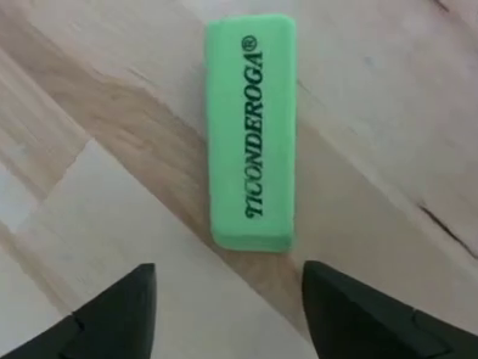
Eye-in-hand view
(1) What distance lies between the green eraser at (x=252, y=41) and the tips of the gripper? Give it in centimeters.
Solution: 6.1 centimeters
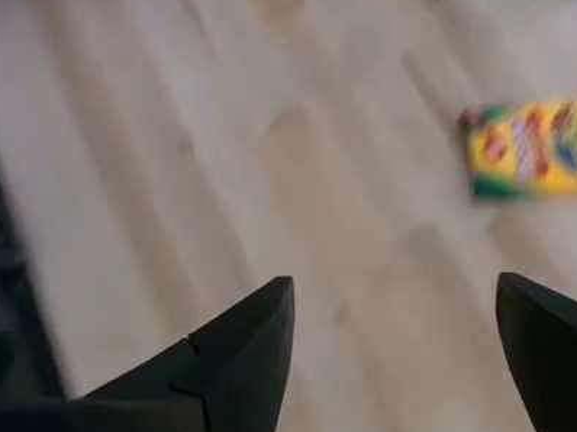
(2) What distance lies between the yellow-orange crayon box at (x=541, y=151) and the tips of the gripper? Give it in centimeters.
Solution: 28.0 centimeters
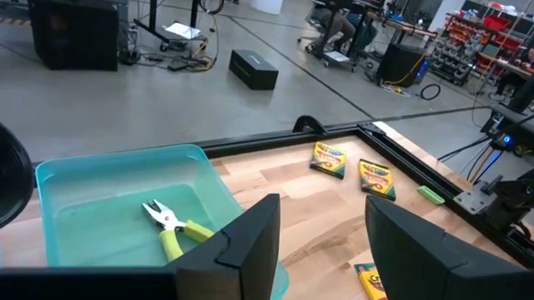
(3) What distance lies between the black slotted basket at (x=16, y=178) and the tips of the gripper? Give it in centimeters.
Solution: 24.5 centimeters
